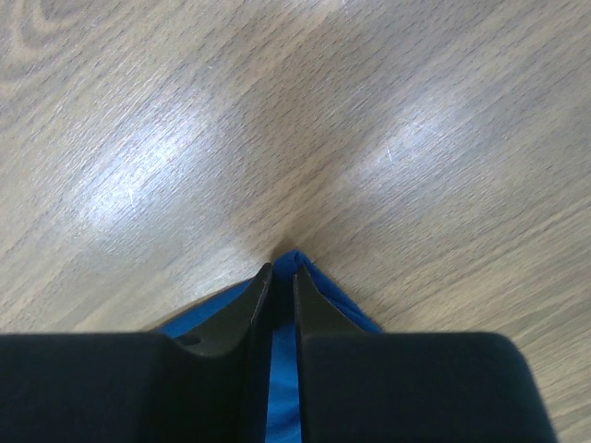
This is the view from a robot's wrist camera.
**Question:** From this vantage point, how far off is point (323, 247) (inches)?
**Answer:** Approx. 6 in.

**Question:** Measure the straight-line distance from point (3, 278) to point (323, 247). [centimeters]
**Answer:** Approx. 14 cm.

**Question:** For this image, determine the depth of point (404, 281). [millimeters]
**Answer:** Approx. 154 mm.

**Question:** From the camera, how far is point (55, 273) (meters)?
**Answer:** Approx. 0.15 m.

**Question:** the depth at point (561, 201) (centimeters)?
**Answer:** Approx. 14 cm.

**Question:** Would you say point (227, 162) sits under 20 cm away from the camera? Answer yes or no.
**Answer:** Yes.

